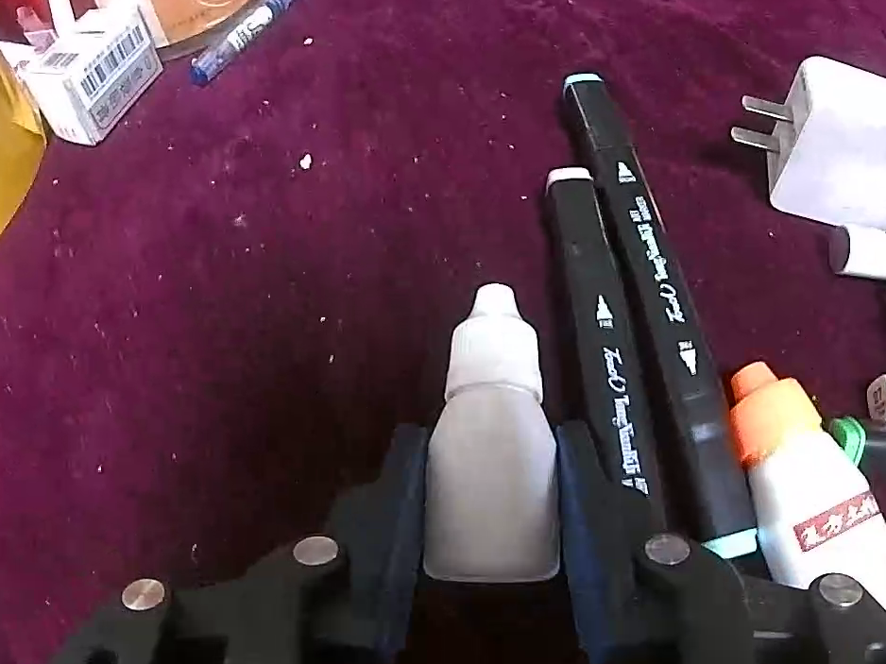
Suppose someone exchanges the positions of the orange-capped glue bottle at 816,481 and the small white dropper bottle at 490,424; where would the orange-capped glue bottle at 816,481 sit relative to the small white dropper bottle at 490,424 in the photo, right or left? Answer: Left
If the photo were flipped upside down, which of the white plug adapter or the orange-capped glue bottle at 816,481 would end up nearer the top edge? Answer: The orange-capped glue bottle
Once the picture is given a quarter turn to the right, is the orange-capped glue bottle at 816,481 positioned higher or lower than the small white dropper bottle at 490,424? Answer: Lower
